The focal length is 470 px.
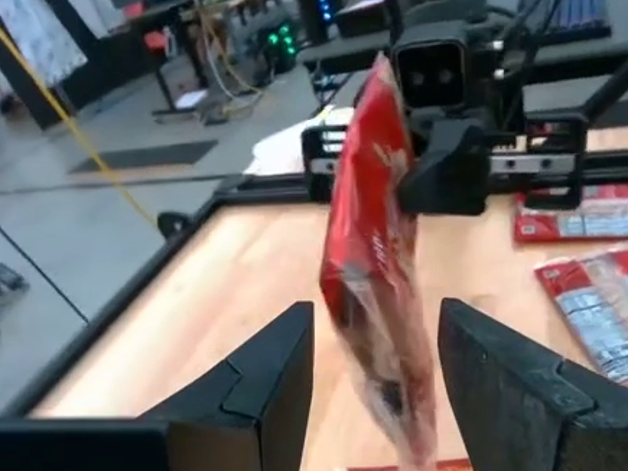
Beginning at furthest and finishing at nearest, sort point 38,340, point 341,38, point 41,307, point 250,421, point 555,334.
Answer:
point 41,307 > point 38,340 > point 341,38 > point 555,334 > point 250,421

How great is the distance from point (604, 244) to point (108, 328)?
636 millimetres

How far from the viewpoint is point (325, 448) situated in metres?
0.41

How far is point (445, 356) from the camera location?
9.9cm

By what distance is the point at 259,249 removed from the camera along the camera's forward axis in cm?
71.8

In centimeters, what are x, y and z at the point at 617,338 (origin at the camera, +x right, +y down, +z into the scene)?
(26.9, 9.2, 39.8)

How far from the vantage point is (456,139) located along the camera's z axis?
274 mm

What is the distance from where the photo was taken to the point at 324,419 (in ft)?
1.42

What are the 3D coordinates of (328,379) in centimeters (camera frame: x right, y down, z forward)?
(1.5, 14.5, 46.9)

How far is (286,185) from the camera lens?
2.761 ft

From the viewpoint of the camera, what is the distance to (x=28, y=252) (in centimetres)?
321.4

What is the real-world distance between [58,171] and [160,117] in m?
1.21

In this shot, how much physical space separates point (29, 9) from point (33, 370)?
14.258ft

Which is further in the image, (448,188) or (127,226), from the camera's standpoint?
(127,226)

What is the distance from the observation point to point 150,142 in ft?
14.91

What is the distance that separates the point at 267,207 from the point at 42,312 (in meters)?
2.22

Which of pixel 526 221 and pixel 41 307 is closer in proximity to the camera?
pixel 526 221

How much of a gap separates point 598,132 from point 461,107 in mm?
560

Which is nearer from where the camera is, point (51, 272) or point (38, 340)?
point (38, 340)

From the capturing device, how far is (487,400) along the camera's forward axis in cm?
7.9

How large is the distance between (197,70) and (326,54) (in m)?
4.57

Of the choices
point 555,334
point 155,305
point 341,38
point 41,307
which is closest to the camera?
point 555,334

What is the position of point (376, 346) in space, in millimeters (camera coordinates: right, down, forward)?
(18, 32, 134)
